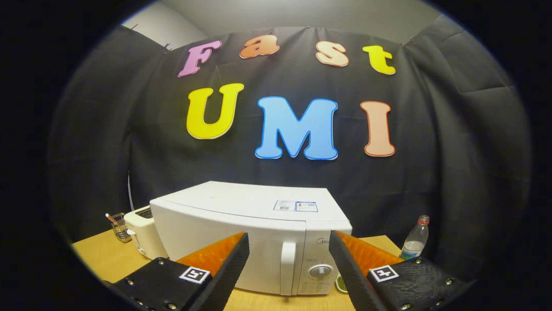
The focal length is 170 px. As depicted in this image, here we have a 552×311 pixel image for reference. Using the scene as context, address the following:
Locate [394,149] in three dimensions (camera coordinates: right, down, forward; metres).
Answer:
(0.532, -0.045, 0.618)

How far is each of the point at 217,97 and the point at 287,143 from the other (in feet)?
1.45

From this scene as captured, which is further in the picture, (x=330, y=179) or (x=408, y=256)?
(x=330, y=179)

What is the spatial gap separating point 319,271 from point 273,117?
65.0cm

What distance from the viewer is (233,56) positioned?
77.7cm

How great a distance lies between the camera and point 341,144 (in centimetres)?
66.0

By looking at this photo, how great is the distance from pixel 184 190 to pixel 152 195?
61.4cm

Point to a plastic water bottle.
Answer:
[415, 238]

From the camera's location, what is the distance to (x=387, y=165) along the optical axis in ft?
2.01

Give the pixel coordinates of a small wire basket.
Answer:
(119, 227)

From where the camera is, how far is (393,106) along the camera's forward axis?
0.63m

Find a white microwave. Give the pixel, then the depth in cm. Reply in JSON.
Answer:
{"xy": [245, 223], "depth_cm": 22.2}

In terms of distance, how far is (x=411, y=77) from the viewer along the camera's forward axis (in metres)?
0.58

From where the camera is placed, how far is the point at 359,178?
0.63m

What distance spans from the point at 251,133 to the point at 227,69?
1.508 feet

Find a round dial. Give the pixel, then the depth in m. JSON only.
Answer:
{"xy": [321, 271], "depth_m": 0.203}

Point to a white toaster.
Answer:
(141,230)

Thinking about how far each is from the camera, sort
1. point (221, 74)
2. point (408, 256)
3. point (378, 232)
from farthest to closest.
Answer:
point (221, 74), point (378, 232), point (408, 256)

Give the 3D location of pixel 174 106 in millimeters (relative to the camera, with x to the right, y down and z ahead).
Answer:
(-564, -317, 766)

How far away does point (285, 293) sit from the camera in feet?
0.72

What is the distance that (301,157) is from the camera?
0.68 m

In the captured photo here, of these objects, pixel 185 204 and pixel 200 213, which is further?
pixel 185 204
